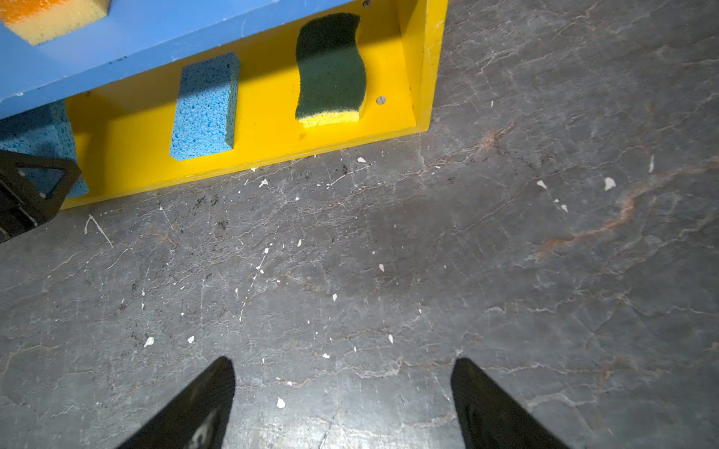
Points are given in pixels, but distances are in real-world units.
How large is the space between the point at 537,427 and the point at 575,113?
266 millimetres

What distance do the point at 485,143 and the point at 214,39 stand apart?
0.749 feet

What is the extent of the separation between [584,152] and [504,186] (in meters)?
0.069

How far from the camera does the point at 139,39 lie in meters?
0.156

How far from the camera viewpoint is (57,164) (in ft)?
0.860

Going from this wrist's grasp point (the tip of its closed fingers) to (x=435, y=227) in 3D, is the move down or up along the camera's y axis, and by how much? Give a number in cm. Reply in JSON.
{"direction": "up", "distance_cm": 4.8}

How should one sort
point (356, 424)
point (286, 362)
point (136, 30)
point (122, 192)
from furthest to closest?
1. point (122, 192)
2. point (286, 362)
3. point (356, 424)
4. point (136, 30)

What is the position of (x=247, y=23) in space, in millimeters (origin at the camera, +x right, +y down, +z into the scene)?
(-55, -108, 143)

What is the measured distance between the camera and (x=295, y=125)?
10.92 inches

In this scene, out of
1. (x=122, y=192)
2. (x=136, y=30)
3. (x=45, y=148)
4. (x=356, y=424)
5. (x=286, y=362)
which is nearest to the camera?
(x=136, y=30)

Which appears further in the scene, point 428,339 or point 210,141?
point 210,141

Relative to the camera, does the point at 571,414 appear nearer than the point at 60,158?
Yes

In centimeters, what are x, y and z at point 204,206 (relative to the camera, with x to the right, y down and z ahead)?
(-16.2, -2.0, 29.3)

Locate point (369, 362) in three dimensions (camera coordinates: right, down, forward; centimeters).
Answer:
(2.2, 10.9, 21.3)

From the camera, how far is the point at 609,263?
0.191 meters

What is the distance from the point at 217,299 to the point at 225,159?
144 millimetres

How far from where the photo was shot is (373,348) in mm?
215

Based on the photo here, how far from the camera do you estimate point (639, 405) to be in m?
0.169

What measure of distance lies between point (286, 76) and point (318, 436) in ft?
1.123

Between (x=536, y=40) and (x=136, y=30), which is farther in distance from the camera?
(x=536, y=40)

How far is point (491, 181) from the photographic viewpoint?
0.741ft

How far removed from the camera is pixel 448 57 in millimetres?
267

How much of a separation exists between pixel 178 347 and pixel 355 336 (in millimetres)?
185

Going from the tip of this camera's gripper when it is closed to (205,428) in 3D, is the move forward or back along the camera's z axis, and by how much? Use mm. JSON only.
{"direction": "back", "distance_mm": 18}

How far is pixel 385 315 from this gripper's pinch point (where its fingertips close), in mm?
133

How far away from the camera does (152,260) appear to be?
29.2 cm

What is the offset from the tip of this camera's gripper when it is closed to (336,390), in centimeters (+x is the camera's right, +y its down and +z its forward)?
(-0.5, 8.1, 12.0)
